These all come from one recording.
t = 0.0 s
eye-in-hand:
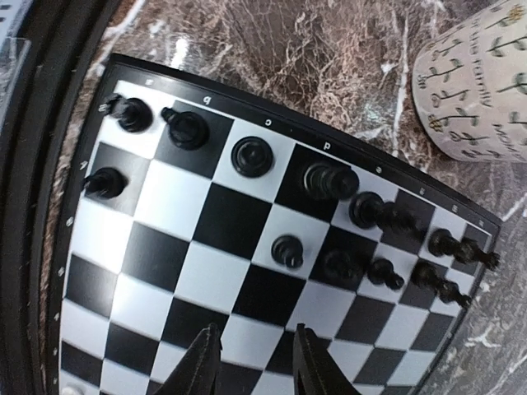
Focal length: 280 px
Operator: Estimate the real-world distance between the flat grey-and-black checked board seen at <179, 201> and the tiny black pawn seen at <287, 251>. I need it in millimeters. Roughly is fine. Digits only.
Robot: 58
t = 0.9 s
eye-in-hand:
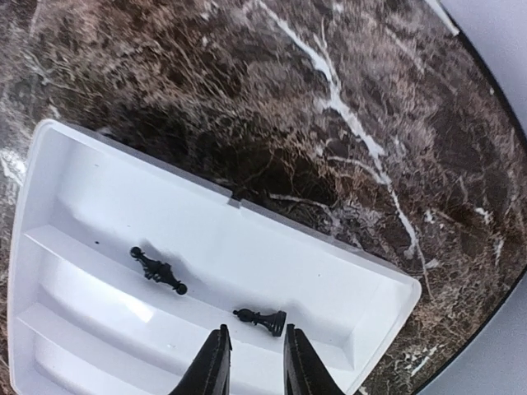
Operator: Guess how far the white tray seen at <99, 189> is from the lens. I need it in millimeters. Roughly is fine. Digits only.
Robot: 182
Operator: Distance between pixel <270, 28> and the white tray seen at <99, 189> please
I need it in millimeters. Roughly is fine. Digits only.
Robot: 169
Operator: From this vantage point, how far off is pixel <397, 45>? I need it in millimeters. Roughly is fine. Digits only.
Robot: 182
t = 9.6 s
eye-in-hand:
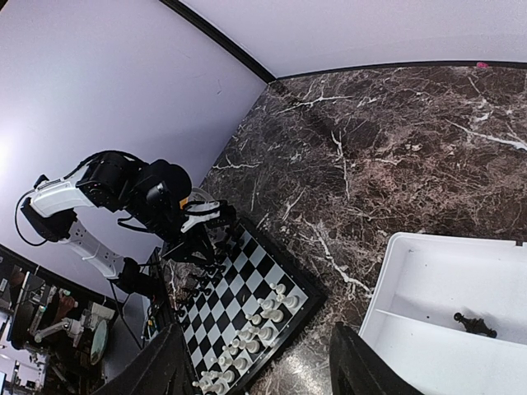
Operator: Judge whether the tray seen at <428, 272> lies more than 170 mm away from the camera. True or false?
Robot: True.
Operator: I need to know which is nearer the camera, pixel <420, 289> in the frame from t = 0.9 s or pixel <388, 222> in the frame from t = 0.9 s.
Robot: pixel <420, 289> in the frame from t = 0.9 s
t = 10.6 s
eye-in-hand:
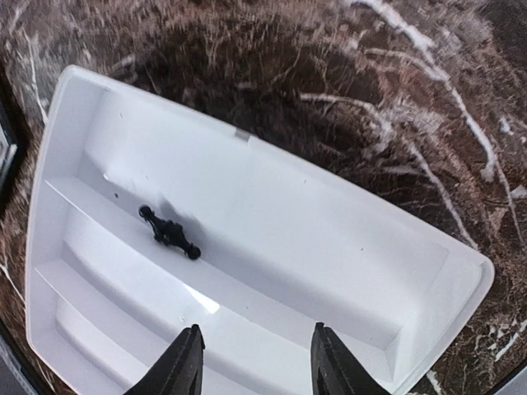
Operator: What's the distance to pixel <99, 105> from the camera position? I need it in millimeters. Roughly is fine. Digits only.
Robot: 182
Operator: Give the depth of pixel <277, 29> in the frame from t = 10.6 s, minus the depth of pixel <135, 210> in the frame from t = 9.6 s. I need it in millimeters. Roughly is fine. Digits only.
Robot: -279
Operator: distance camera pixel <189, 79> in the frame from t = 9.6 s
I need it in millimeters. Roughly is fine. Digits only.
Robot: 847
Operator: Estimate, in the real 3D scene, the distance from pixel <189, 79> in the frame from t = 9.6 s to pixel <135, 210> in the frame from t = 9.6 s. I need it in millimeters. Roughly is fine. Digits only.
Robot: 584
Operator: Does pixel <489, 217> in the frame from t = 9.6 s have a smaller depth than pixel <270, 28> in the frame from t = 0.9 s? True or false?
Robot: False.
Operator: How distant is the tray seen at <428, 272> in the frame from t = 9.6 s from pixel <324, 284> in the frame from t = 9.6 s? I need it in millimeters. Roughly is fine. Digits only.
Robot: 146
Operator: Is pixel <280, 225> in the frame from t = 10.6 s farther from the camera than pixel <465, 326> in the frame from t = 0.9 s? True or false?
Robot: False.
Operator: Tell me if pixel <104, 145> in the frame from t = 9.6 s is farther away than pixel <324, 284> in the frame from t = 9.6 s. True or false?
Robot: True.
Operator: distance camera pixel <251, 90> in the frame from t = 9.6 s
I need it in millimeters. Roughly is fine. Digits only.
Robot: 945
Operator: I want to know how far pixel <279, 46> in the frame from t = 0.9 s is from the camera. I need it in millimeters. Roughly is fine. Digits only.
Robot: 180
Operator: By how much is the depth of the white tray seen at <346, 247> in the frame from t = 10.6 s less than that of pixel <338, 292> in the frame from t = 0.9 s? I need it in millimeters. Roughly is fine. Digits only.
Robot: 46
